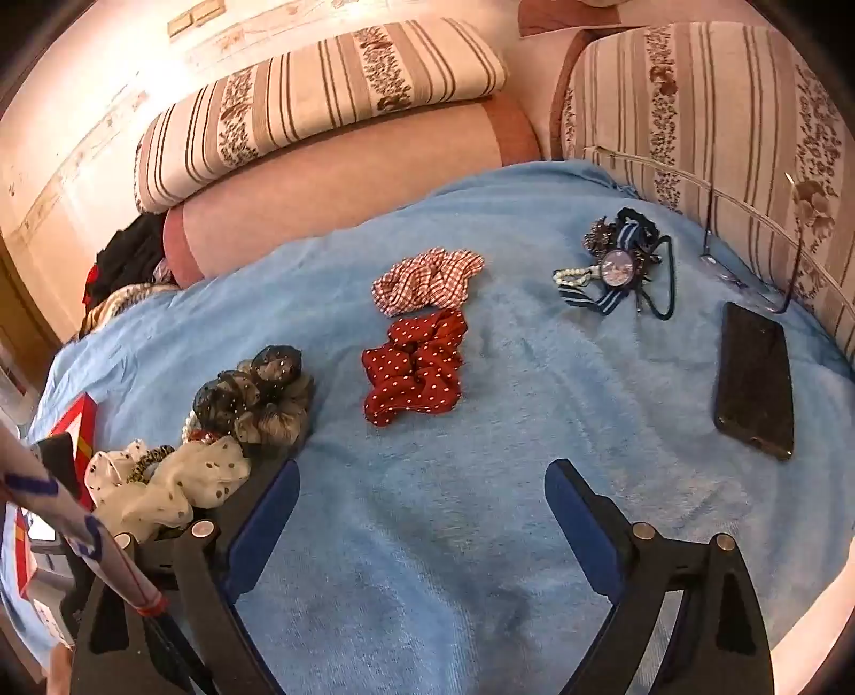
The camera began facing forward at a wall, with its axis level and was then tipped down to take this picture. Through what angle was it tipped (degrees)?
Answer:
43
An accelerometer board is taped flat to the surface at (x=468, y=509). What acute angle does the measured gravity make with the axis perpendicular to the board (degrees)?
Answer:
0
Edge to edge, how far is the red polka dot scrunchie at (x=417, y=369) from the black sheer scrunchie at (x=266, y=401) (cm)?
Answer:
4.6
